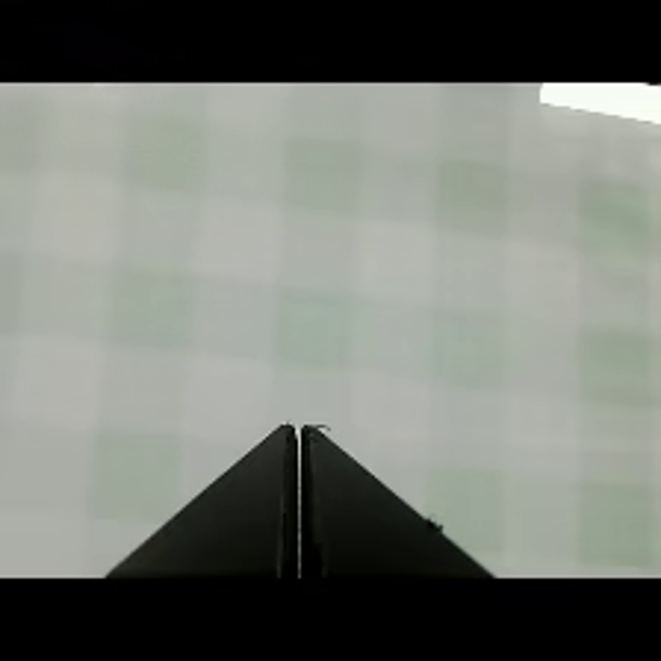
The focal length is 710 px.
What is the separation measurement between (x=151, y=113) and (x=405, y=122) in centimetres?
12.8

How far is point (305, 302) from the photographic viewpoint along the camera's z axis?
34.5 centimetres

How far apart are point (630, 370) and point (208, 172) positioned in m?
0.23

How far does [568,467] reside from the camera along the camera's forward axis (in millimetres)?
350

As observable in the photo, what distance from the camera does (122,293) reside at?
0.33 meters

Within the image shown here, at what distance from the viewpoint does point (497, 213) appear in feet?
1.20

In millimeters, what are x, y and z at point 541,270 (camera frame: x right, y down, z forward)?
(120, -37, 364)

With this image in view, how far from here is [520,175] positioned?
37.0cm

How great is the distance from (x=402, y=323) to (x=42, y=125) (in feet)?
0.65

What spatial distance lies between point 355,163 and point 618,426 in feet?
0.61

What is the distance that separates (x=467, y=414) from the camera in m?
0.35

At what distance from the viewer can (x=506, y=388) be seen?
1.155 ft

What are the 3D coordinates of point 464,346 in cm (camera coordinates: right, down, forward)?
(7.8, 0.2, 35.3)

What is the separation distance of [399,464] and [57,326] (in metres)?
0.17

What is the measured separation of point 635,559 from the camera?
0.35 metres

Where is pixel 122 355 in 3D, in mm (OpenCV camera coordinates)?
(-86, 6, 330)

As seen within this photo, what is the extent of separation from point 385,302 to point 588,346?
10.8 cm

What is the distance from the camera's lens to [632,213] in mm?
375
